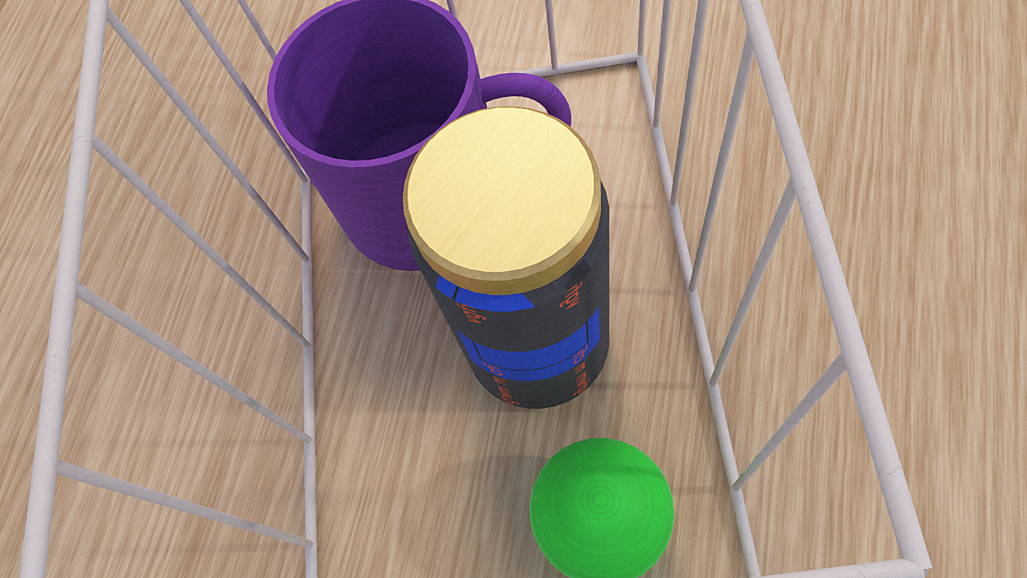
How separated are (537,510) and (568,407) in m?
0.068

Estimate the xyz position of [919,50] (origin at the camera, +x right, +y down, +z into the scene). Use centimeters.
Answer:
(21.1, -12.3, 42.3)

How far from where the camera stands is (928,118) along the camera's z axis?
0.408m

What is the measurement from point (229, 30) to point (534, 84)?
0.766 ft

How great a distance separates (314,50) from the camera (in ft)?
1.174

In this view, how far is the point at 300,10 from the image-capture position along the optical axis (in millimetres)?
480

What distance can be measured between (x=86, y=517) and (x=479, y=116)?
269 millimetres

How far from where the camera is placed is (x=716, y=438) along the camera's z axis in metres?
0.358

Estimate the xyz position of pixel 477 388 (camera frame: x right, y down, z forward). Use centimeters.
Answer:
(-1.7, 4.6, 37.8)

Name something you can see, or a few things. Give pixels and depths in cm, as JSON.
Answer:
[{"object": "ball", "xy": [602, 510], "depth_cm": 29.6}]

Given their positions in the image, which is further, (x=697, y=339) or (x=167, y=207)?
(x=697, y=339)

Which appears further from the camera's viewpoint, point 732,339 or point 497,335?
point 732,339

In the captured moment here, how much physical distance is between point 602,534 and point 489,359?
7.6cm

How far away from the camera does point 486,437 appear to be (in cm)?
36.9

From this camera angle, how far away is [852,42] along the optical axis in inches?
16.92

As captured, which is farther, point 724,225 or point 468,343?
point 724,225

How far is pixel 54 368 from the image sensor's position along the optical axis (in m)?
0.195

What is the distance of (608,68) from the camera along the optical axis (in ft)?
1.444
